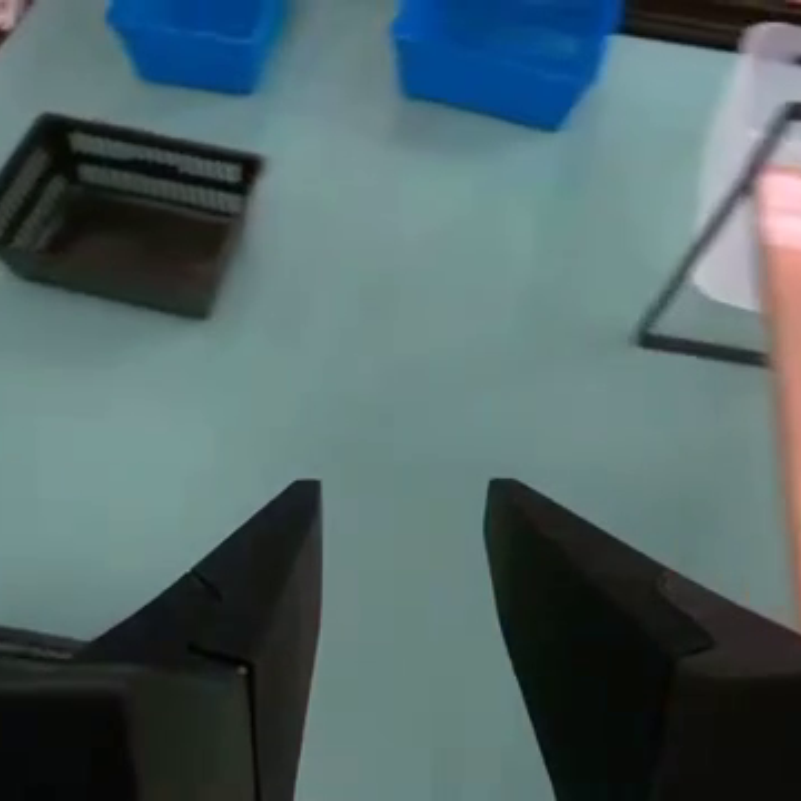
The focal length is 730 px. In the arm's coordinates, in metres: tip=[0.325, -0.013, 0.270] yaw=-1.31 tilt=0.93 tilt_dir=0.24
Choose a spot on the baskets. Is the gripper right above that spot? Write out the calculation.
Baskets: at (119, 219)
Spot straight below the gripper: (362, 756)
Offset right in the image ≈ -0.166 m
Offset up in the image ≈ 0.331 m
Image right, in the arm's axes = (cos(yaw), sin(yaw)) = (cos(-1.31), sin(-1.31)) = (0.258, -0.966)
Image up, in the arm's axes = (-sin(yaw), cos(yaw)) = (0.966, 0.258)
Move = offset right * image right + offset up * image up = -0.166 * (0.258, -0.966) + 0.331 * (0.966, 0.258) = (0.277, 0.246) m
Goal = tip + move = (0.325, -0.013) + (0.277, 0.246) = (0.602, 0.233) m
Distance to move = sqrt(0.277^2 + 0.246^2) = 0.370 m
Lined up (within 0.02 m)? 0.370 >= 0.02, so no
